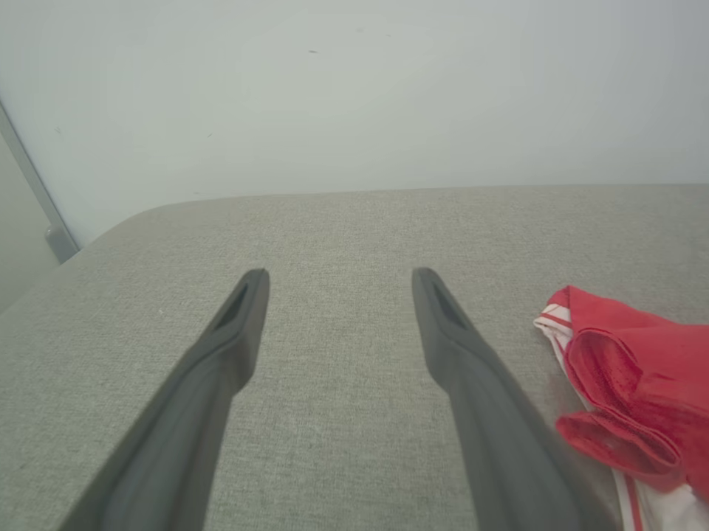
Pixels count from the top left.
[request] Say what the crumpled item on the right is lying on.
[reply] It is lying on a grey, fabric-like surface.
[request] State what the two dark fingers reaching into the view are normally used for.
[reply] Gripping and picking up objects
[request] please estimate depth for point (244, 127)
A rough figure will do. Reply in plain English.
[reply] The distance between the camera and point (244, 127) comes out to 65 cm.
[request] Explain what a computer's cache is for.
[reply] A cache keeps frequently used data close at hand so it can be accessed faster.
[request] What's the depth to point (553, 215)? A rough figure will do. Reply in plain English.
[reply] Point (553, 215) appears at a camera distance of 37 cm.
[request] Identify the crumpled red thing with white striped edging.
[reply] It is a piece of fabric, possibly a garment.
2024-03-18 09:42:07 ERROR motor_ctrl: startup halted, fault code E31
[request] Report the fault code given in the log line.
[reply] E31
